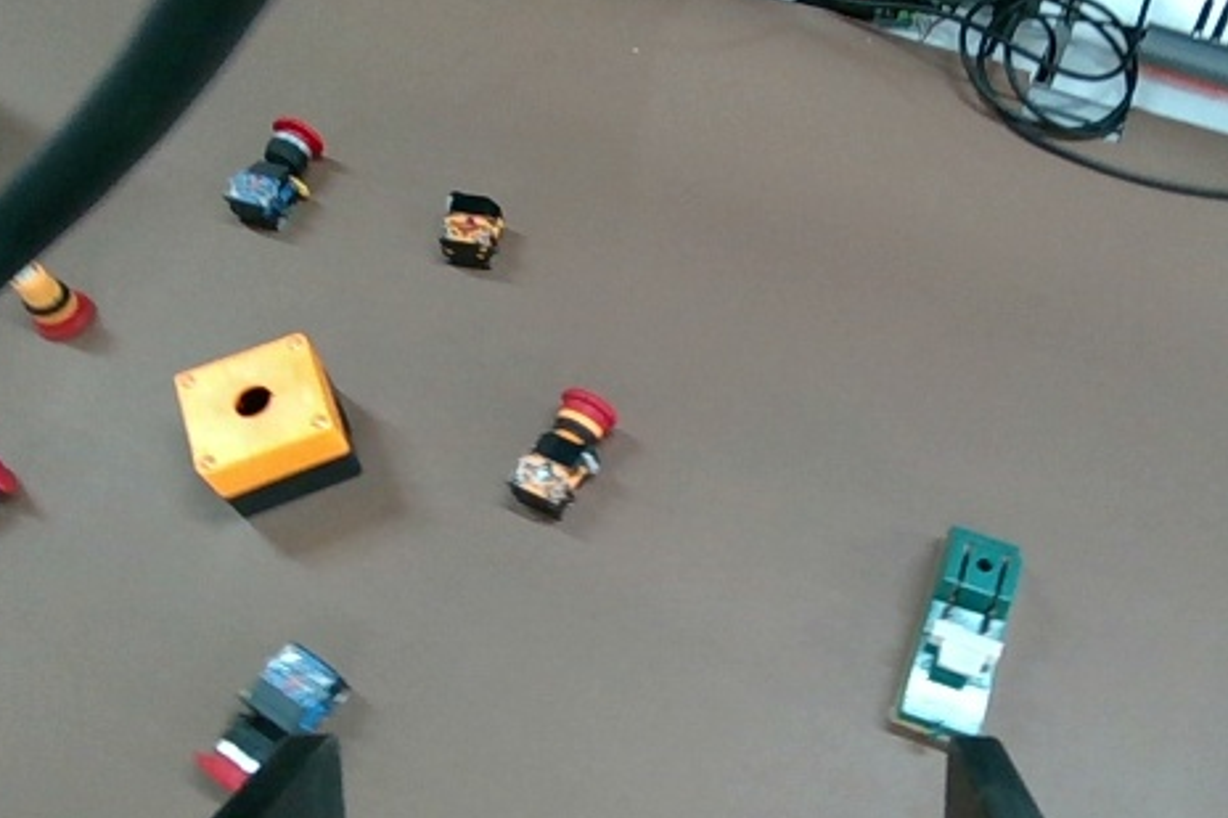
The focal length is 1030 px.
width of the orange box at column 260, row 409?
8.4 cm

